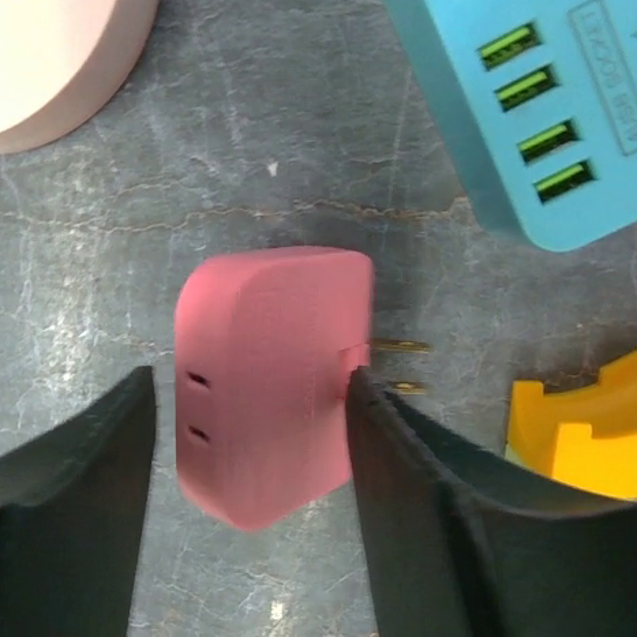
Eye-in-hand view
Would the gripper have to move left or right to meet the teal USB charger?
right
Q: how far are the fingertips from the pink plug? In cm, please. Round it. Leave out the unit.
2
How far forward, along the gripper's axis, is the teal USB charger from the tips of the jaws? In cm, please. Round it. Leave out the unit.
3
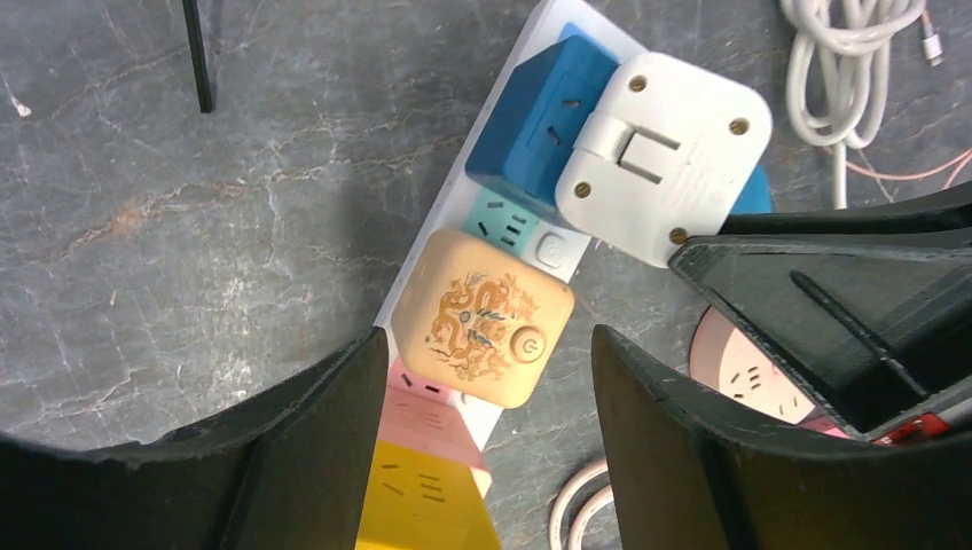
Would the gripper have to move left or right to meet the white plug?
right
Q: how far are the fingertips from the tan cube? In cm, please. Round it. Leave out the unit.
4
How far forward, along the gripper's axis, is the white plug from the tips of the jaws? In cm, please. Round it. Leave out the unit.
5
